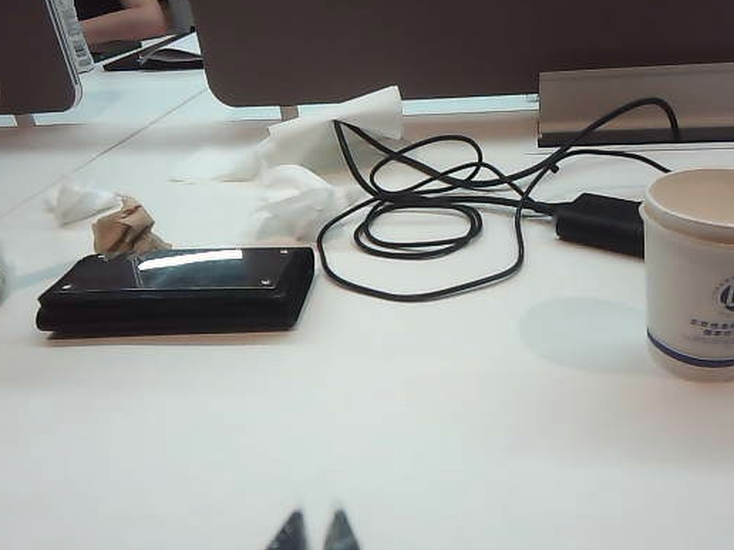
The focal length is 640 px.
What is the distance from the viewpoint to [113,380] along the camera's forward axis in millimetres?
397

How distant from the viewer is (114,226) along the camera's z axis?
0.51 metres

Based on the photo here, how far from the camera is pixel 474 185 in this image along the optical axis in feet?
1.94

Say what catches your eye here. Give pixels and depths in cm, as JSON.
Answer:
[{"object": "black wallet-like case", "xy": [178, 287], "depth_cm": 43.1}]

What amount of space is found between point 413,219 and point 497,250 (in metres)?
0.09

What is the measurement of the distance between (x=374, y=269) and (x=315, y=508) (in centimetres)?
22.0

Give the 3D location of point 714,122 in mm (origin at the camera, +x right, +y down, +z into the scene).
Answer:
(373, -163, 688)

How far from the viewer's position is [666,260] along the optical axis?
1.039ft

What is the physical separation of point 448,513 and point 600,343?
0.15m

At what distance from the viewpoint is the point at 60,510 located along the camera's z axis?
12.20 inches

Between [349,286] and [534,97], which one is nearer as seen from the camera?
[349,286]

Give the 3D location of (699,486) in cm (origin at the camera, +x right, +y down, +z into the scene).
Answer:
(14.5, 9.3, 28.0)

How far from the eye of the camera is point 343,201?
0.59 m

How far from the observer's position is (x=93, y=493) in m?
0.32

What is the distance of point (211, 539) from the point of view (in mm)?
285

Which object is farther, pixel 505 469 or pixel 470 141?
pixel 470 141

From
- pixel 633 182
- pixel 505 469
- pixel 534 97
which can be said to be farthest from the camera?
pixel 534 97

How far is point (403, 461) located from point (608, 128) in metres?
0.52
